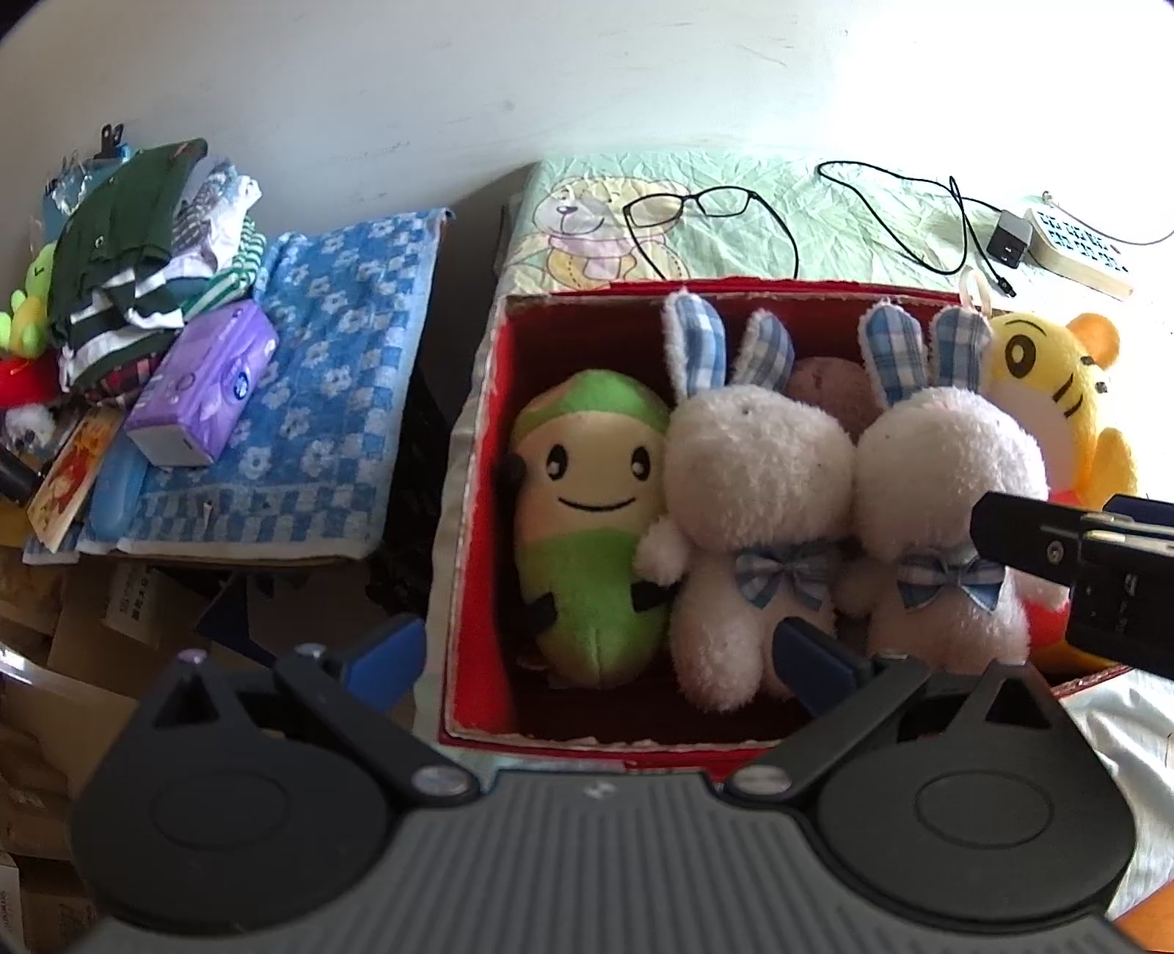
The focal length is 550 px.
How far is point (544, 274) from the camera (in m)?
0.437
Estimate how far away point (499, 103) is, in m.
0.494
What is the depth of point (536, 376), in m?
0.261
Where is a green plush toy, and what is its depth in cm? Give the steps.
Position in the image: (588, 442)
Edge pixels: (587, 370), (590, 687)
Apparent size = sqrt((590 - 587)**2 + (687 - 370)**2) = 317 px
Physical size ~ 12.8 cm
Depth = focal length * physical size / apparent size = 550 * 12.8 / 317 = 22.2 cm
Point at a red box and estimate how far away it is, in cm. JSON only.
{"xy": [503, 707], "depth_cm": 19.9}
